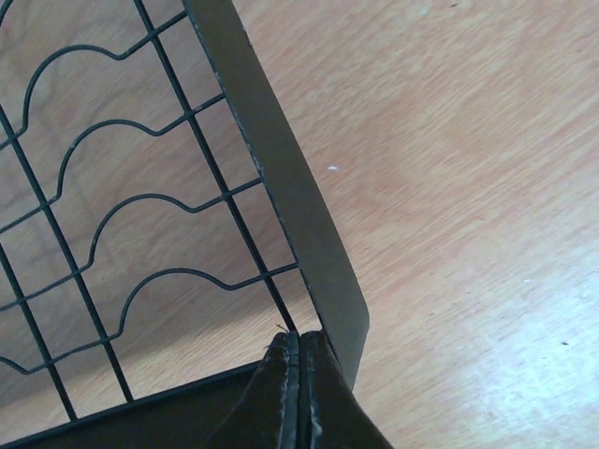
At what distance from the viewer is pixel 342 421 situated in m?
0.053

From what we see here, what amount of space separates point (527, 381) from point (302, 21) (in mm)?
174

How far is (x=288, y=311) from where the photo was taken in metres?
0.170

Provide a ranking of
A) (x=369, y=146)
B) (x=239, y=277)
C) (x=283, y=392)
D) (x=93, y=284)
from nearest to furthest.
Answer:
(x=283, y=392) < (x=369, y=146) < (x=239, y=277) < (x=93, y=284)

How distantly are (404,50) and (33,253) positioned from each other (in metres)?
0.222

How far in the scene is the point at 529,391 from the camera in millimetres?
147

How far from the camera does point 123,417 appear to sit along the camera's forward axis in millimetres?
198

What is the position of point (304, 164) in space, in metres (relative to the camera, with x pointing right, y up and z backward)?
(0.003, 0.025, -0.158)

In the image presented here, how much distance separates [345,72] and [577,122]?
0.288 ft

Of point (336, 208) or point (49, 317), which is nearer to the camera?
point (336, 208)

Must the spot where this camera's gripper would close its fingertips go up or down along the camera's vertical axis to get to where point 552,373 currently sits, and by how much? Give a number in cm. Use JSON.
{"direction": "down", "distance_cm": 2.7}

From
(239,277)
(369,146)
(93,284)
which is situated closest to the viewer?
(369,146)

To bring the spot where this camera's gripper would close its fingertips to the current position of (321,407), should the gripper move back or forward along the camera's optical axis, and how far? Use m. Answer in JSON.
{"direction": "back", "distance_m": 0.039}

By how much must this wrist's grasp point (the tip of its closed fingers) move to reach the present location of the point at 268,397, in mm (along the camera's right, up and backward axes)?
(-5, 5, 36)

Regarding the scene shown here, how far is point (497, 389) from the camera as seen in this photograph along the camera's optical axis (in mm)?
150

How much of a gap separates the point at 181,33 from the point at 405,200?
0.127m

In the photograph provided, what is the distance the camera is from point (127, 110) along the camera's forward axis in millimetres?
181

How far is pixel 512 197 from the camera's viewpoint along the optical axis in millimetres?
141

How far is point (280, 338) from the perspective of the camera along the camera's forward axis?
0.276ft

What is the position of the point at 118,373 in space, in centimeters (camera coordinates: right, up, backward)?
(-9.9, -8.4, -20.1)

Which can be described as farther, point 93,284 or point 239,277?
point 93,284

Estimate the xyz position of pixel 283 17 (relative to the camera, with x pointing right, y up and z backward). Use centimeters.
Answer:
(-0.6, 8.7, -15.5)

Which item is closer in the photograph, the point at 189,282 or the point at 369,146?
the point at 369,146

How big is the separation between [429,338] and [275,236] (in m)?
0.080

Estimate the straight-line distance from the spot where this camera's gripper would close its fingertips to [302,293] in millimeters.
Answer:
72

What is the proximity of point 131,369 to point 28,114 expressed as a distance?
0.150 m

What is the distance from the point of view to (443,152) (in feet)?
0.477
